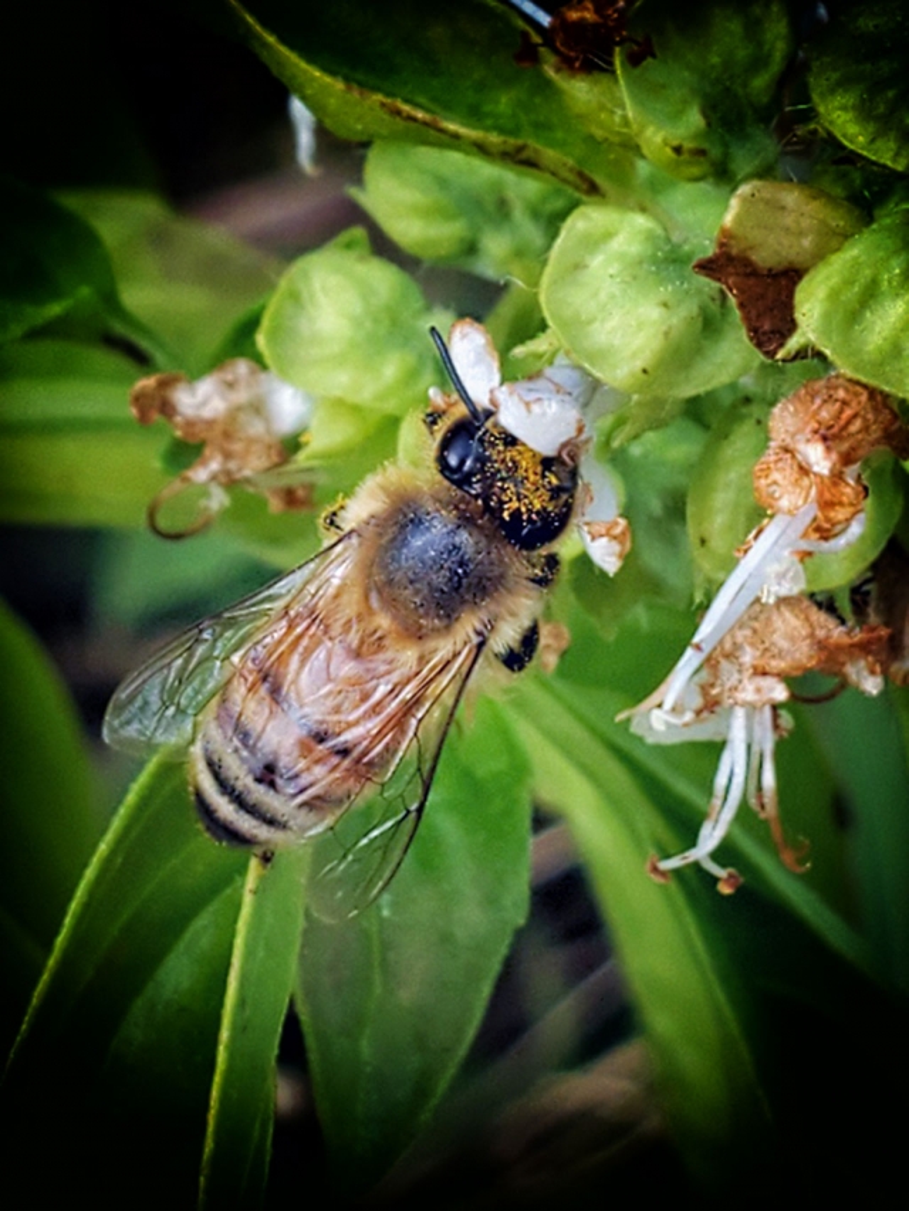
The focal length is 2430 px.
Measure how far the honey bee @ <360, 653> and the spot at <780, 551> are from each other. I need it in metres.

0.011 metres

Between the spot at <358, 304> and the green seed pod @ <639, 307>, how far is it? I need it in metres.

0.011 metres

Determine the distance from the green leaf @ <656, 939> to the long narrow leaf @ <418, 957>. I need it in metres.

0.009 metres

Distance between the spot at <898, 638> and the spot at <594, 37> please
I need it in metres.

0.017 metres

Give me the depth of the green leaf @ <656, 939>. I need it in metres.

0.075 metres

What depth does the camera see the long narrow leaf @ <418, 957> at? I need it in metres.

0.069 metres

